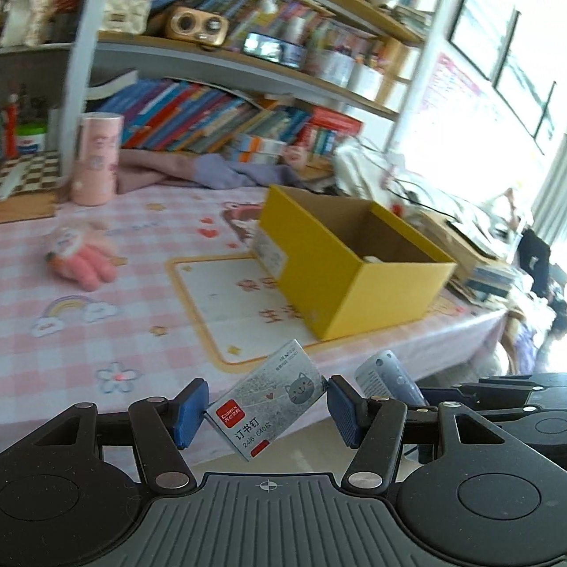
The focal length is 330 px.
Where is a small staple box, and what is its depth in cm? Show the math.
Position in the image: (266, 408)
Endpoints: (226, 437), (310, 360)
Size in pixels = √((310 - 226)² + (437 - 360)²) = 114 px
Real size ≈ 4.8 cm
Distance = focal length × real size / size in pixels = 330 × 4.8 / 114 = 13.9 cm
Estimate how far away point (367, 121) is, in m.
1.05
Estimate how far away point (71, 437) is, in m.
0.08
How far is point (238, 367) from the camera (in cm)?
33.0
